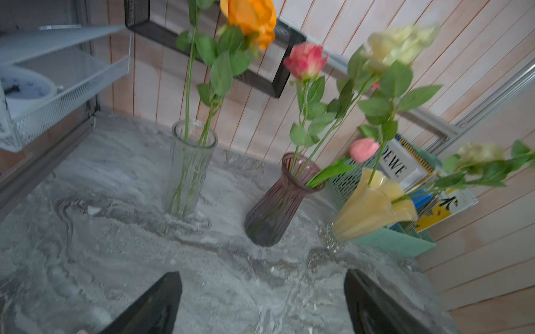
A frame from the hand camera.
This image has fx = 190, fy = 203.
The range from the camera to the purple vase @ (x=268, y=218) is 41 cm.
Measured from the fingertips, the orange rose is 31 cm away.
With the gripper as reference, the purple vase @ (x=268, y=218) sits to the right.
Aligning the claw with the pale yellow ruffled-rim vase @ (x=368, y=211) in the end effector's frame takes 25 cm right and 19 cm down.
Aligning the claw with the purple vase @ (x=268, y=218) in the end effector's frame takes 1 cm right and 18 cm down.
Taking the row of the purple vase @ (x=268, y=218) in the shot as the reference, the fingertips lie below it.
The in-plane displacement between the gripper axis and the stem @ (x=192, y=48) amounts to 11 cm left and 12 cm up.
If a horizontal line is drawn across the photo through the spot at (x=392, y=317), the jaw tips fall above it.
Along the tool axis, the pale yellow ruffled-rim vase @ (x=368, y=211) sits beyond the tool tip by 29 cm.
